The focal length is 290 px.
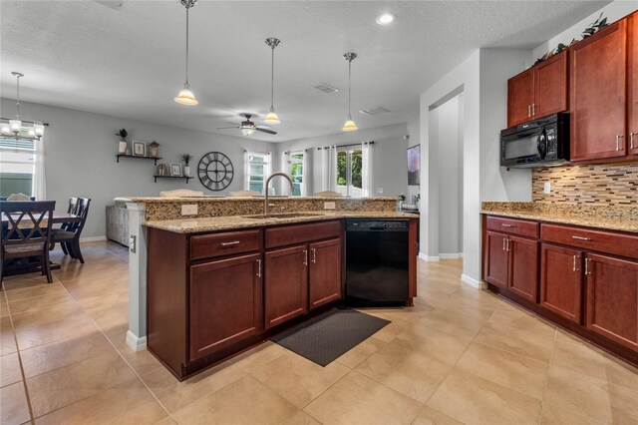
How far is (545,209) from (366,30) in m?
2.82

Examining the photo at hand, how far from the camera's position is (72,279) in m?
3.79

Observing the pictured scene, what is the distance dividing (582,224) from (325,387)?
2.21 metres

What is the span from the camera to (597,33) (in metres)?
2.46

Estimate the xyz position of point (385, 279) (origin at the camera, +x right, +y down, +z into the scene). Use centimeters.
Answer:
(65, 66, 288)

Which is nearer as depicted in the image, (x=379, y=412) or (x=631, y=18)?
(x=379, y=412)

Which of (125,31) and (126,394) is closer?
(126,394)

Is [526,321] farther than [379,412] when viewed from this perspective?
Yes

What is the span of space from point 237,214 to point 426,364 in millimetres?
1849

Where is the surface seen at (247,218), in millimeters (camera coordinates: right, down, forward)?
(-558, 51, 2309)

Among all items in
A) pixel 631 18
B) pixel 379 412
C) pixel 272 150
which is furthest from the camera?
pixel 272 150

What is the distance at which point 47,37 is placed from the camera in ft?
10.8

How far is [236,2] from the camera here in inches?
106

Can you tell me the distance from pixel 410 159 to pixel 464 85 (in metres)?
2.66

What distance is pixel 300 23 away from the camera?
301 cm

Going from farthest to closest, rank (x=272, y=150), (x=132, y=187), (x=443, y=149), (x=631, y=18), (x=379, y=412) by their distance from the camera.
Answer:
(x=272, y=150), (x=132, y=187), (x=443, y=149), (x=631, y=18), (x=379, y=412)

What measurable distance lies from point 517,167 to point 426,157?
1692mm

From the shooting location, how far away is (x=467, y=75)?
3781 millimetres

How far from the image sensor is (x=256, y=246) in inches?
82.4

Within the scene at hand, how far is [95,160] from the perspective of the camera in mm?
6531

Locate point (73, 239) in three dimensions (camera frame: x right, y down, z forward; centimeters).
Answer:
(-382, 43, 459)

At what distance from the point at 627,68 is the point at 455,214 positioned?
3.21 m

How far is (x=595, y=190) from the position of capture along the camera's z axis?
2844 millimetres
